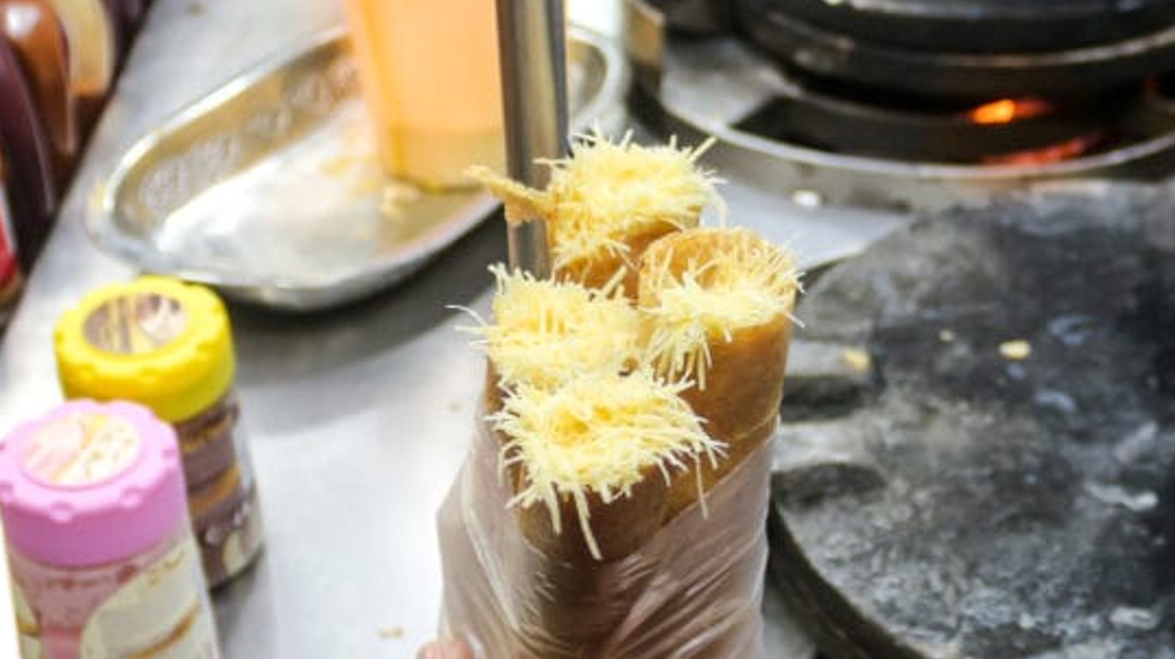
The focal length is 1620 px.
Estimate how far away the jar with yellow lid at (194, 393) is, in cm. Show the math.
Opposite edges: (165, 276), (214, 588)
True size ≈ 19.4 cm
Size in pixels = √((214 − 165)² + (588 − 276)²) = 316 px
Depth = focal length × true size / size in pixels = 1620 × 19.4 / 316 = 99.5 cm
